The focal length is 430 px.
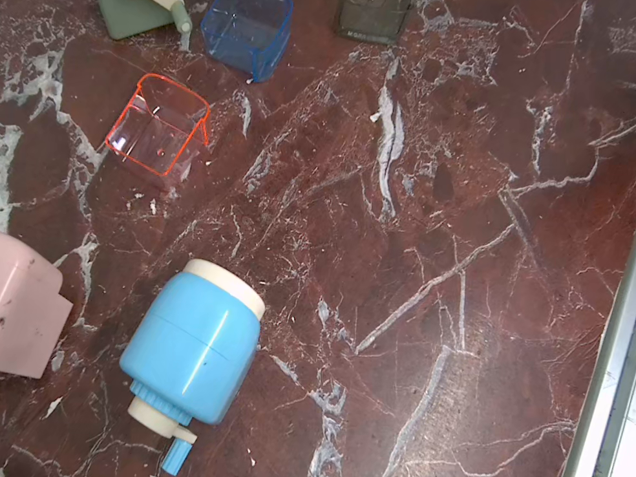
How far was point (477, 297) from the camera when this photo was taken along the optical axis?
32.1 centimetres

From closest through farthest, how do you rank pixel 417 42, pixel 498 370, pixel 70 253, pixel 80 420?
pixel 80 420
pixel 70 253
pixel 498 370
pixel 417 42

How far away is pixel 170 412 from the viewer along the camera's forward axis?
0.189 meters

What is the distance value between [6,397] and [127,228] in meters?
0.132

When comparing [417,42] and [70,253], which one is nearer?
[70,253]

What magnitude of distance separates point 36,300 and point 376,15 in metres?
0.335

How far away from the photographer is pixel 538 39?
41.3cm

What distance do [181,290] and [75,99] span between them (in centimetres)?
21.3

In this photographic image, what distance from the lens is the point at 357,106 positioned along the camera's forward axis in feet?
1.188

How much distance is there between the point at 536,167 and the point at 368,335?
179mm

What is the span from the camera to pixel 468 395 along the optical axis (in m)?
0.294

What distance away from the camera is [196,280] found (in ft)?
0.680

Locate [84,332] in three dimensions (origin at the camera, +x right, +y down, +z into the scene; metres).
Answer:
(-0.155, 0.058, 0.262)

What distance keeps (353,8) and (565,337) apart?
0.933ft

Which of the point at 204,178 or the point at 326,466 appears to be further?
the point at 204,178

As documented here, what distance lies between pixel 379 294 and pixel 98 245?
0.198 m

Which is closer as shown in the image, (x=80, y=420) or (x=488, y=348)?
(x=80, y=420)

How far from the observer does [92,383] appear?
25.1 cm

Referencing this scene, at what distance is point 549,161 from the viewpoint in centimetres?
37.1

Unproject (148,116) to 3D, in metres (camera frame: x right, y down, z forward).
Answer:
(-0.131, -0.087, 0.327)

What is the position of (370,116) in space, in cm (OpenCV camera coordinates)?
(3.5, -8.5, 36.0)

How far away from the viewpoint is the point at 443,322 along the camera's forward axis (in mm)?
309

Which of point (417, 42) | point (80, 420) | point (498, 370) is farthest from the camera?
point (417, 42)
